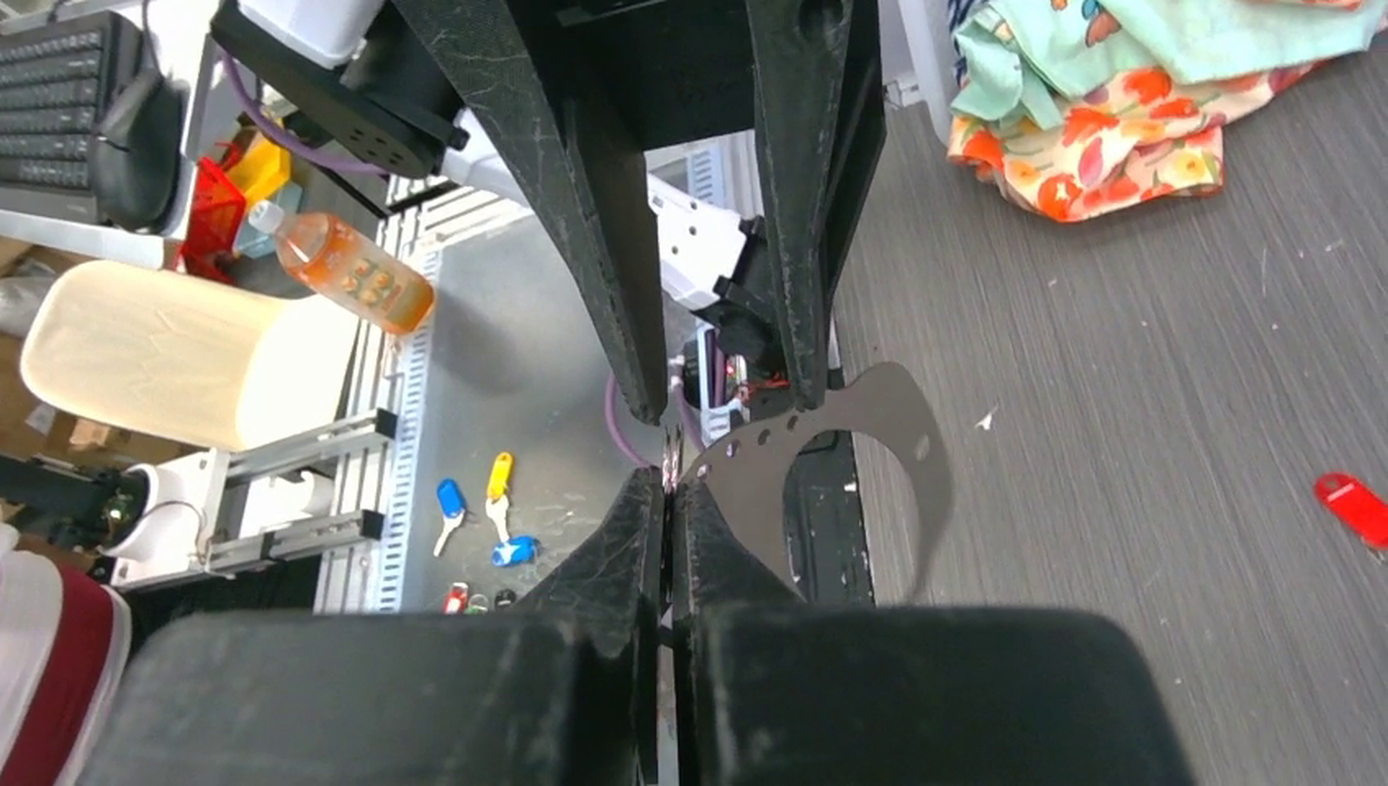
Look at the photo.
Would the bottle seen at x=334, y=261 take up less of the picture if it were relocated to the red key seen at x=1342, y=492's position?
No
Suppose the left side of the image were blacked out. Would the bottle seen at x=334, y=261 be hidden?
Yes
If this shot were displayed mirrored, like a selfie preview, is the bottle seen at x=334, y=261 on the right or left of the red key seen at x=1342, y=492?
Right
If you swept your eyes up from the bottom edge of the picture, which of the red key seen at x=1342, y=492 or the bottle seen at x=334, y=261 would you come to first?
The red key
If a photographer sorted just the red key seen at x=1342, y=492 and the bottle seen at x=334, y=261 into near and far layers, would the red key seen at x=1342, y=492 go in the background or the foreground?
The foreground
